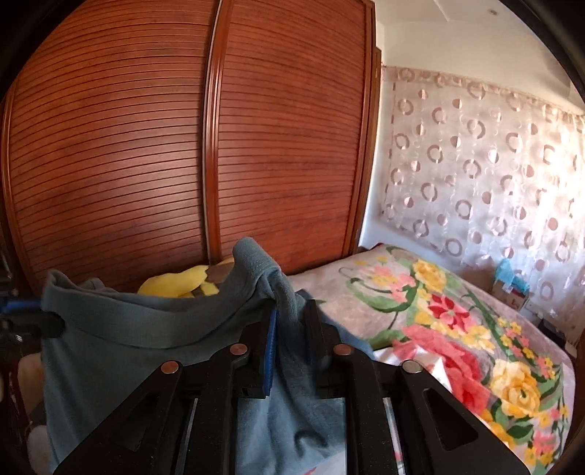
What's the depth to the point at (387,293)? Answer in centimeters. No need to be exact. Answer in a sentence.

The camera is separated from the point at (387,293) by 80 centimetres.

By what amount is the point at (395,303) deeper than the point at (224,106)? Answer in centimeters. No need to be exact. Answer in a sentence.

From the viewpoint, the point at (395,303) is farther than the point at (224,106) by approximately 18 centimetres.

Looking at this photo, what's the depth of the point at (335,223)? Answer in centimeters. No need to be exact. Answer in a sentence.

Seen from the camera, the point at (335,223) lies at a depth of 110 centimetres.

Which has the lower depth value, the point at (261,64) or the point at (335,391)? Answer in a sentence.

Checking the point at (261,64) against the point at (335,391), the one with less depth is the point at (335,391).

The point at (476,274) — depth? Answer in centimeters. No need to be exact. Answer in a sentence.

The distance from the camera to the point at (476,274) is 132 centimetres.

